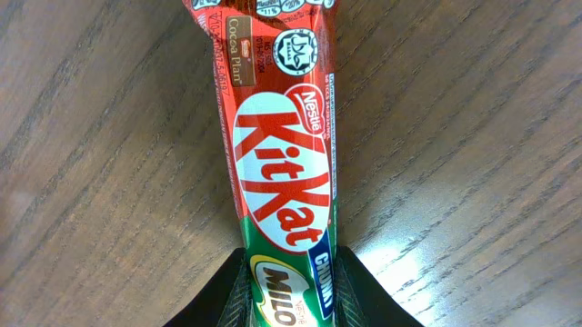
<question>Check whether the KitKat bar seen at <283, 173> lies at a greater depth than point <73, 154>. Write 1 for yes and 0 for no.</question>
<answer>0</answer>
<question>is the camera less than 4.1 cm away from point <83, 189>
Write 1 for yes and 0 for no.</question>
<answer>0</answer>
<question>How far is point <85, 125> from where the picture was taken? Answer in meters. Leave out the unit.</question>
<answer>0.093</answer>
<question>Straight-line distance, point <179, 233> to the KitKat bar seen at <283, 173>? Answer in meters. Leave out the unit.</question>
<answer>0.052</answer>
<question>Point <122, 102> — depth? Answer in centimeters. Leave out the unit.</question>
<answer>8.9</answer>
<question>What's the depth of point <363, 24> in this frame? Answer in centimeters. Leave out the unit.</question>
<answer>7.3</answer>
